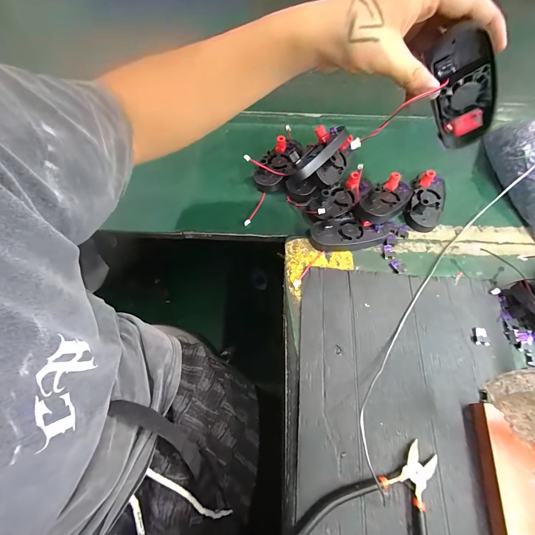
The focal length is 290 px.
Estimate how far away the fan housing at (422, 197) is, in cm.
44.8
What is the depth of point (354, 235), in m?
0.41
